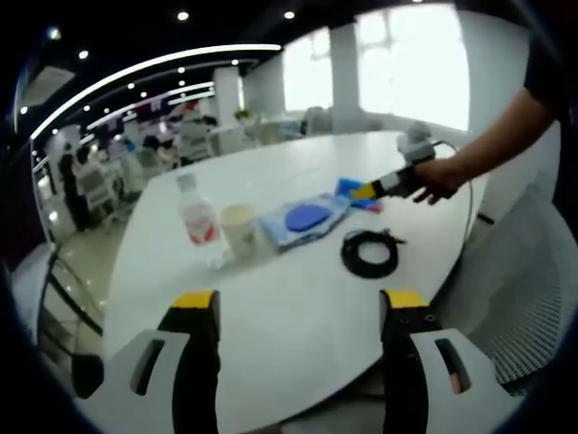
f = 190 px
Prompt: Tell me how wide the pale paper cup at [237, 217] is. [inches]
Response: 2 in.

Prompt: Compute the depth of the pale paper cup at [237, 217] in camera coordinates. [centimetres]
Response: 32 cm.

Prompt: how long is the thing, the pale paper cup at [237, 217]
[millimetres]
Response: 93 mm.

